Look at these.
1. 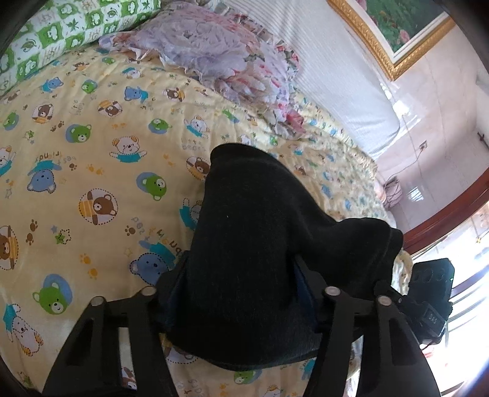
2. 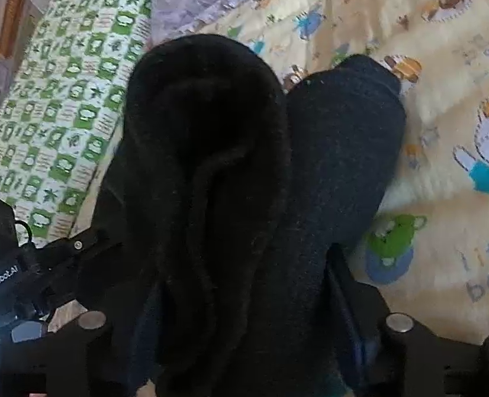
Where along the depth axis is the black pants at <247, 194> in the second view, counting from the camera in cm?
Roughly 9.8 cm.
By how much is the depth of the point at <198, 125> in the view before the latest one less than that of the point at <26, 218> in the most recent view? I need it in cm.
27.3 cm.
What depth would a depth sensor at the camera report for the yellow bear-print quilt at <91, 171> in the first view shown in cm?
Roughly 11.7 cm.
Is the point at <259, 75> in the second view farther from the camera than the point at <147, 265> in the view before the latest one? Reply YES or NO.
NO.
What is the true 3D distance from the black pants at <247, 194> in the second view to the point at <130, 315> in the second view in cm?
Roughly 4.5 cm.
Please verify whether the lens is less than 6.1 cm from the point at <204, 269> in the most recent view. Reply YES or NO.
NO.
